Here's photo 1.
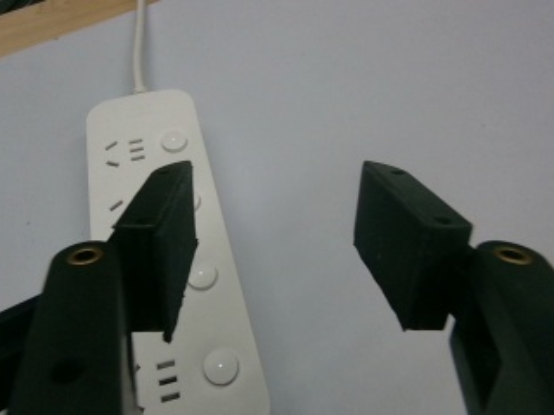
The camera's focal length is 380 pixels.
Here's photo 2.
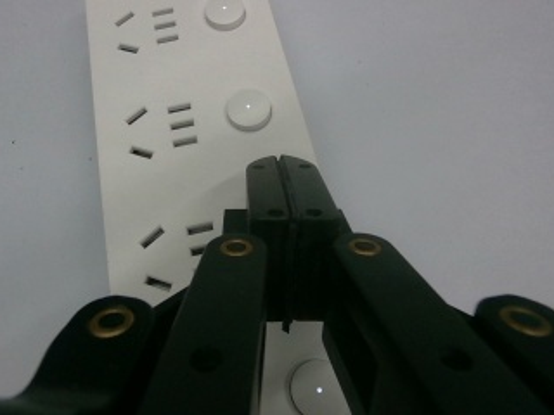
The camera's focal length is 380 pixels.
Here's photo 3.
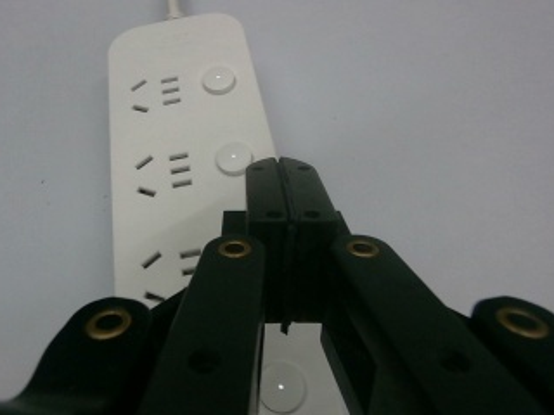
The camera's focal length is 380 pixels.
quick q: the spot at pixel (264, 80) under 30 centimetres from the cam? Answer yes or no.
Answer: yes
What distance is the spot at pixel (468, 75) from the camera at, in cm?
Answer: 21.0 centimetres
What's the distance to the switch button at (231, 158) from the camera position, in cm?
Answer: 14.9 centimetres
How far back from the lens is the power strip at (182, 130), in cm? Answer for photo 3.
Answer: 15.7 centimetres
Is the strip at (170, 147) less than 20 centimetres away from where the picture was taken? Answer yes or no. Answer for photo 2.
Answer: yes
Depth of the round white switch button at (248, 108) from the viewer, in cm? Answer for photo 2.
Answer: 12.1 centimetres
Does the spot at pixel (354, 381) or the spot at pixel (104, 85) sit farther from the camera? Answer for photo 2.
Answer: the spot at pixel (104, 85)
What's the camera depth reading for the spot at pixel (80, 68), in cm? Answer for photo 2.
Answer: 16.4 centimetres
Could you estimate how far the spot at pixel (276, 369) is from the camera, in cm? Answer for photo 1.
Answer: 18.8 centimetres
